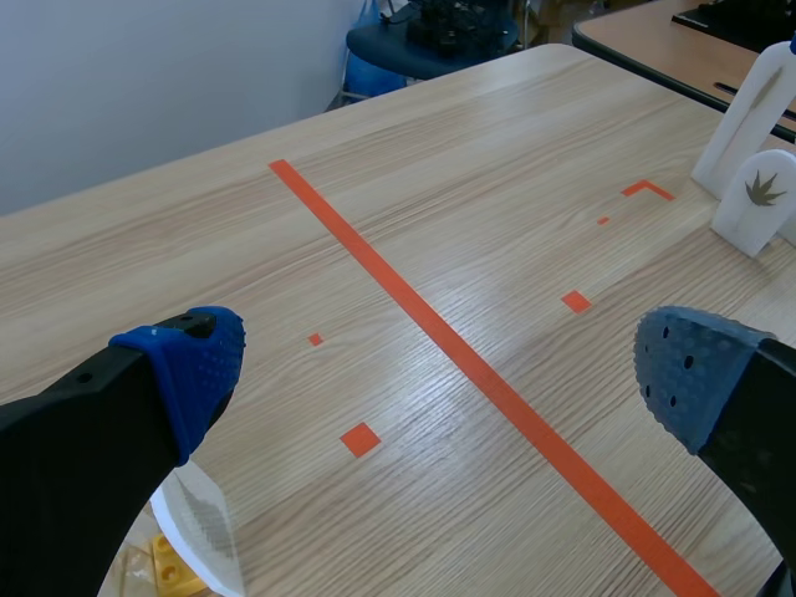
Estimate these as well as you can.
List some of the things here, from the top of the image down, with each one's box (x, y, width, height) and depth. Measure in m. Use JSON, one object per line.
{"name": "blue plastic bag", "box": [346, 0, 61, 97], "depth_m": 1.676}
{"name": "dark blue chair", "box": [346, 2, 173, 78], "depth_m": 1.418}

